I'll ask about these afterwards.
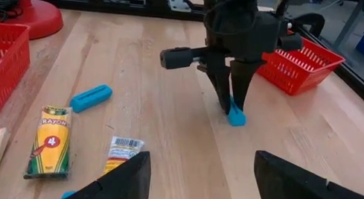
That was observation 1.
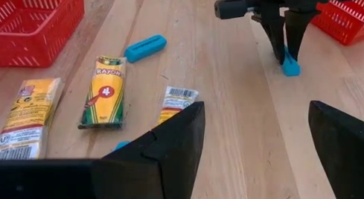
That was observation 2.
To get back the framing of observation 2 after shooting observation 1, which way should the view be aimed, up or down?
down

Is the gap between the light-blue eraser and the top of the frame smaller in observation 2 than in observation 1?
yes

